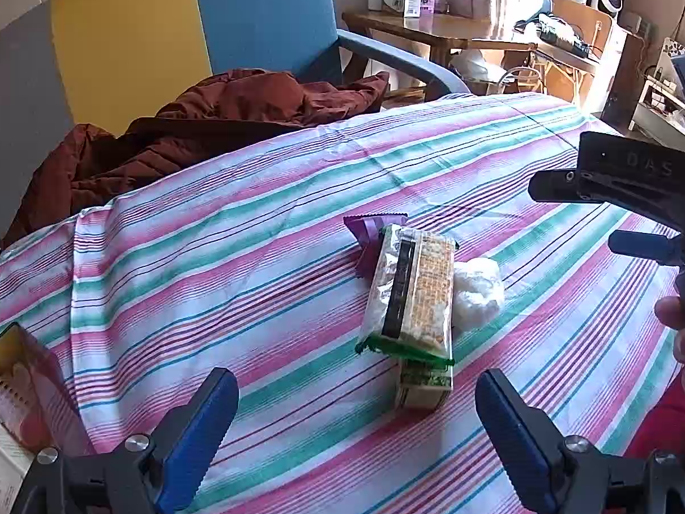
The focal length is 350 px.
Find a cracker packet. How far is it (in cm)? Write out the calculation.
Position in the image: (409, 304)
Opposite edges: (371, 287), (451, 301)
Span in the image = √((451 - 371)² + (301 - 287)²) = 81 px
Physical span ≈ 5.0 cm
Depth = focal length · physical span / span in the image = 350 · 5.0 / 81 = 21.6 cm
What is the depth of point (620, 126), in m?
1.751
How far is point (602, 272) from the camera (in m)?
0.287
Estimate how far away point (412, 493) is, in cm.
17.3
